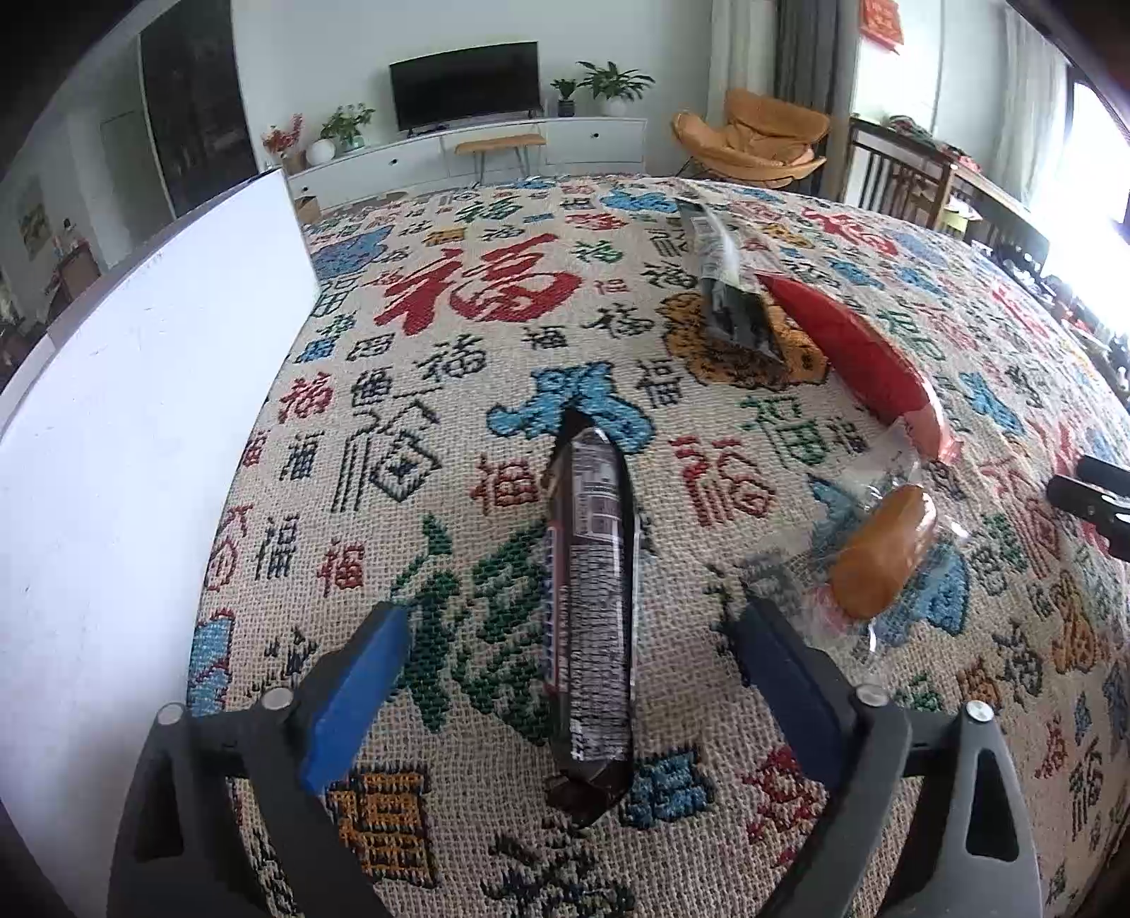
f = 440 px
Taking depth into account, what's the distance between the dark chocolate bar located at (589, 585) and the red packet located at (854, 353)? Use a full sentence.

The real-world distance between the dark chocolate bar and the red packet located at (854, 353) is approximately 157 mm.

Taking depth into account, what's the distance between the patterned cloth located at (453, 394) and the long dark packet located at (726, 296)? Use a full sentence.

The real-world distance between the patterned cloth and the long dark packet located at (726, 296) is approximately 136 mm.

How wide must the gripper open to fit around the dark chocolate bar? Use a full sentence.

Width-wise, the dark chocolate bar comes in at 19 mm.

between the long dark packet located at (726, 296) and the dark chocolate bar which is further from camera
Use a full sentence.

Between the long dark packet located at (726, 296) and the dark chocolate bar, the object deeper in the scene is the long dark packet.

Let me know the depth of the patterned cloth. Use a full sentence.

From the viewpoint of this photo, the patterned cloth is 170 mm away.

What is the depth value of the red packet located at (854, 353)? Use a full sentence.

Looking through the camera, the red packet located at (854, 353) is about 156 mm away.

